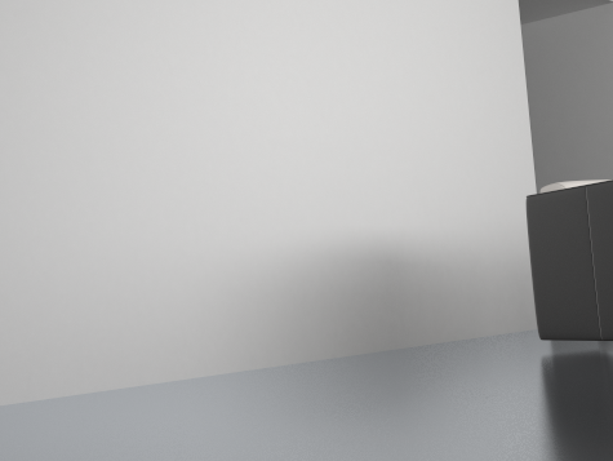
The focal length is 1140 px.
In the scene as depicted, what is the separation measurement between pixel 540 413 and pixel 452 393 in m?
0.66

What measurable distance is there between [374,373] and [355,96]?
76.5 inches

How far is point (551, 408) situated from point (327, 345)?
9.05 ft

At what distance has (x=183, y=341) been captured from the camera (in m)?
4.76

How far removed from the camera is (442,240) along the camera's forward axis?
246 inches

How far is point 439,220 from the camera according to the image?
6.24 m

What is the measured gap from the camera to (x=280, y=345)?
17.0ft

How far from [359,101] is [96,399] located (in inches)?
94.1

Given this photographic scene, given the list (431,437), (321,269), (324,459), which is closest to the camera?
(324,459)

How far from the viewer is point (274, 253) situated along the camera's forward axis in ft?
17.1

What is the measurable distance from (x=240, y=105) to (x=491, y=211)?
2.09 m

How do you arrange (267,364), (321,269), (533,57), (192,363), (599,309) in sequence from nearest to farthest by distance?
(599,309) → (192,363) → (267,364) → (321,269) → (533,57)

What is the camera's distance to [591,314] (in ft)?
14.7

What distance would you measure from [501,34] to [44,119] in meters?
3.50

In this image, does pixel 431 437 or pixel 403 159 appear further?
pixel 403 159

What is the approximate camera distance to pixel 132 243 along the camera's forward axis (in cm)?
459

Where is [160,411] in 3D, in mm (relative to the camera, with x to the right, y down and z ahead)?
(-432, 533, 3409)

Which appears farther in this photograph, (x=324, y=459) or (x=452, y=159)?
(x=452, y=159)

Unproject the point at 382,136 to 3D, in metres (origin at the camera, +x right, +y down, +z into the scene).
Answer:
(0.40, -0.49, 5.92)

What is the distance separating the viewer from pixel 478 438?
230 centimetres

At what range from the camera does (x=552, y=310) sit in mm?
4704

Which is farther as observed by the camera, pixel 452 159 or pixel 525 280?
pixel 525 280

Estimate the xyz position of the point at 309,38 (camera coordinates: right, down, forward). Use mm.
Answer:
(13, -947, 5545)
